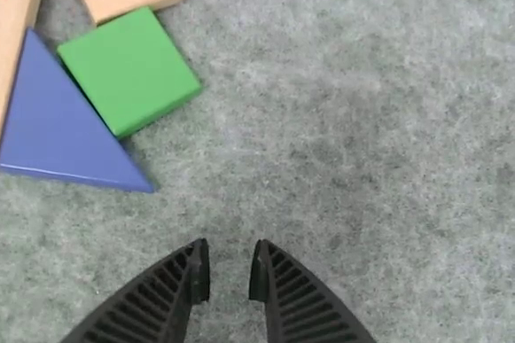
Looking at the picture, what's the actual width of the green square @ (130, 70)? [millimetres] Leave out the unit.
35
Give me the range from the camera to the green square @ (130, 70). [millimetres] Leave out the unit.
137
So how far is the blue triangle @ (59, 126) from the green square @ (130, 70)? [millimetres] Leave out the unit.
30
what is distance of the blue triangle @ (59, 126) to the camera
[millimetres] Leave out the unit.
128
